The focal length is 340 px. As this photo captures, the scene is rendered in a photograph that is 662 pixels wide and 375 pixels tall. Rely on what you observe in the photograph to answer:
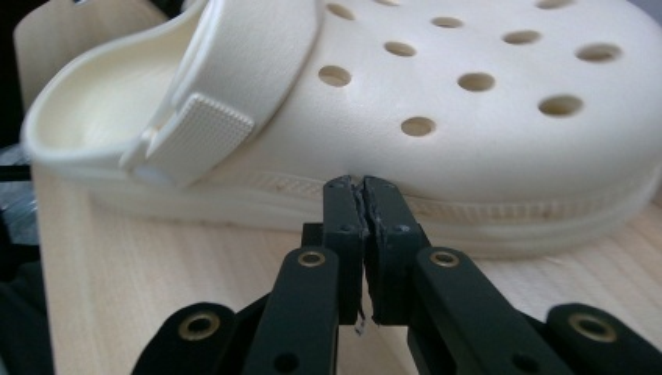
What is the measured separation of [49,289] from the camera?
0.179m

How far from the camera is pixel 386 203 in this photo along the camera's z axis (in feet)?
0.293

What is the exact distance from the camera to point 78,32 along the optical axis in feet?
0.937

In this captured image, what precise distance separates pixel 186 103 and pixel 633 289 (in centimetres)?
16.2

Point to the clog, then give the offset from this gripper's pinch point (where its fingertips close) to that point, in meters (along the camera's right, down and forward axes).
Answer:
(470, 117), offset (0.033, -0.029, -0.013)

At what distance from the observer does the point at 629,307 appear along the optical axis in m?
0.117

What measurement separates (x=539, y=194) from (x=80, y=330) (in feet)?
0.674

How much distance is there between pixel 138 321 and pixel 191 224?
5.1cm

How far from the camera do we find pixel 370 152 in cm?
10.6

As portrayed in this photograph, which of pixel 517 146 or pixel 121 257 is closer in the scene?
pixel 517 146

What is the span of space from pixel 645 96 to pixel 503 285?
0.072m

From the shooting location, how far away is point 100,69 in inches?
7.29

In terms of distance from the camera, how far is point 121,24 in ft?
0.901

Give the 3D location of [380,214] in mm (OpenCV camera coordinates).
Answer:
(13, 7, 85)

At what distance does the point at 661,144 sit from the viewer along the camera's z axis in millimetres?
95

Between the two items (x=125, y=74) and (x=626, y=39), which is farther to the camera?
(x=125, y=74)

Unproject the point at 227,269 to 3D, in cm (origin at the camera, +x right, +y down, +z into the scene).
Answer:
(-4.8, 3.8, 15.9)

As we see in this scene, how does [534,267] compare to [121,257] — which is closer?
[534,267]
